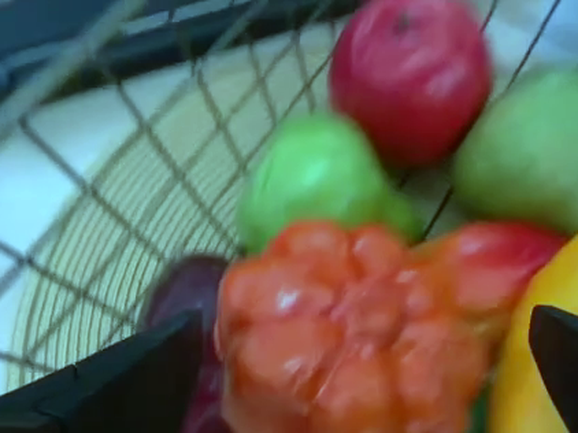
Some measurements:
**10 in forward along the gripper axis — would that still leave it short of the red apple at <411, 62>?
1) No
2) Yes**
1) No

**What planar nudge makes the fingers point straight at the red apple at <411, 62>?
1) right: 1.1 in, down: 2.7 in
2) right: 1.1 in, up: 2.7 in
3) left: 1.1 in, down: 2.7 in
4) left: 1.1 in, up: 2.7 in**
2) right: 1.1 in, up: 2.7 in

